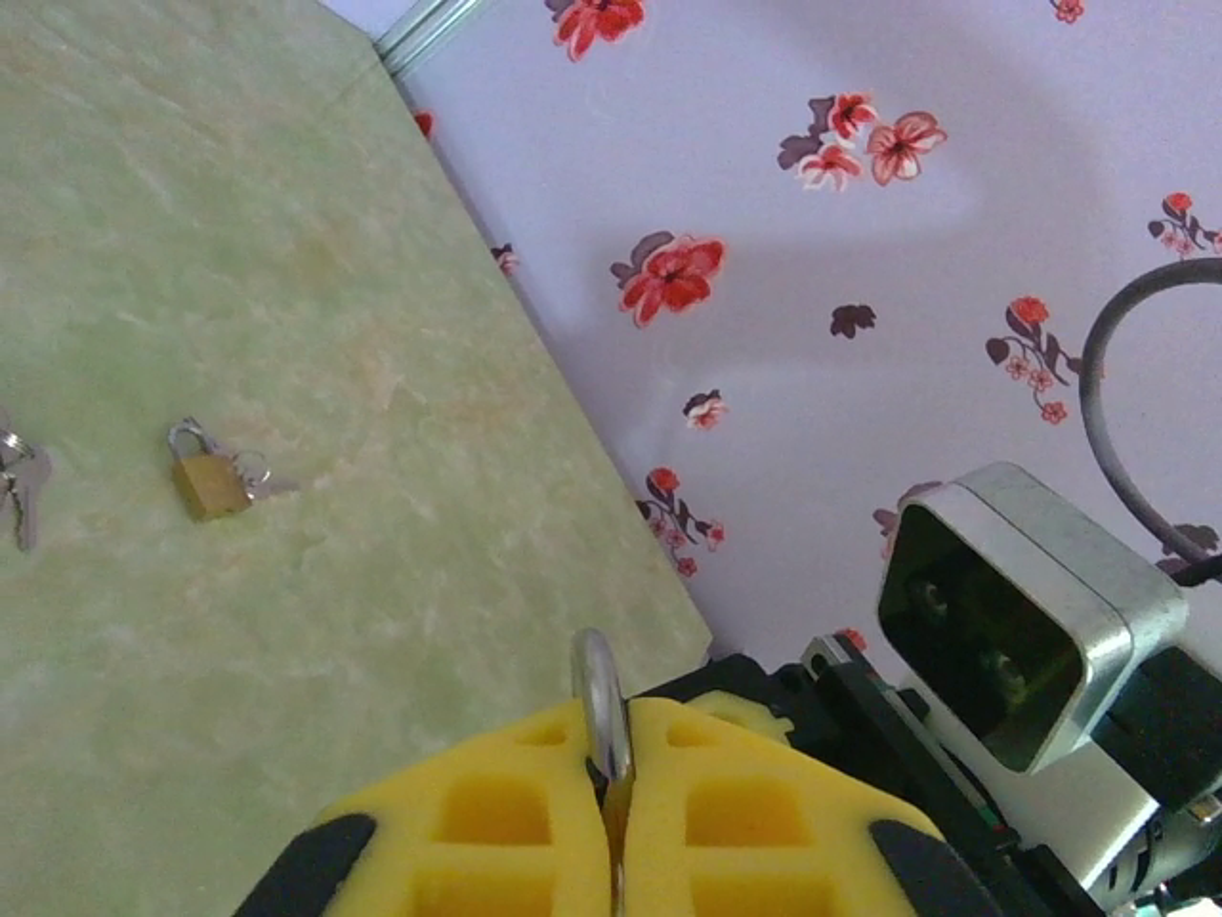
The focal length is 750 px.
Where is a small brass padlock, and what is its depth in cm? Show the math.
Position in the image: (210, 482)
Edge pixels: (175, 484), (230, 456)
Apparent span = sqrt((230 - 175)^2 + (484 - 456)^2) = 62 px
Real span: about 2.5 cm
Depth = focal length * real span / apparent span = 750 * 2.5 / 62 = 30.2 cm
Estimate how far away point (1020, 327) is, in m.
0.674
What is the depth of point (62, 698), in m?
0.226
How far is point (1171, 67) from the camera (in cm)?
61.8
